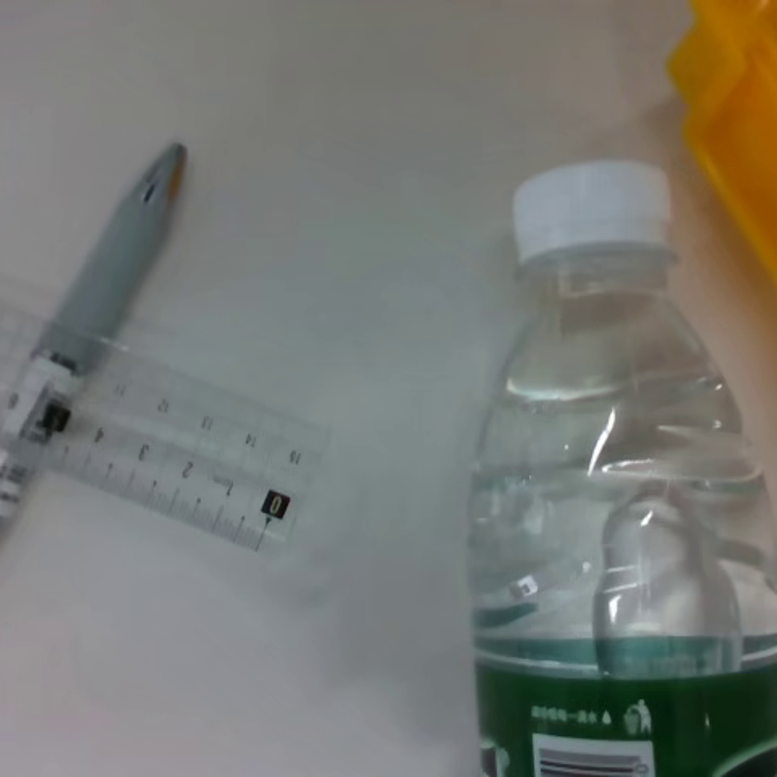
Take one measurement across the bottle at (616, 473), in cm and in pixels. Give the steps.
Actual size ≈ 5.8 cm
Edges: (469, 484), (755, 464)
Size in pixels = √((755 - 469)² + (484 - 464)²) = 287 px
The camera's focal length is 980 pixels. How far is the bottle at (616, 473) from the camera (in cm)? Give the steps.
Depth = focal length · actual size / size in pixels = 980 · 5.8 / 287 = 19.8 cm
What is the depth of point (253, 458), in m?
0.218
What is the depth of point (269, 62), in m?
0.232
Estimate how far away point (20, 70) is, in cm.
22.7
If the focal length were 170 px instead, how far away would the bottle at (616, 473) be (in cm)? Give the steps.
Depth = focal length · actual size / size in pixels = 170 · 5.8 / 287 = 3.4 cm
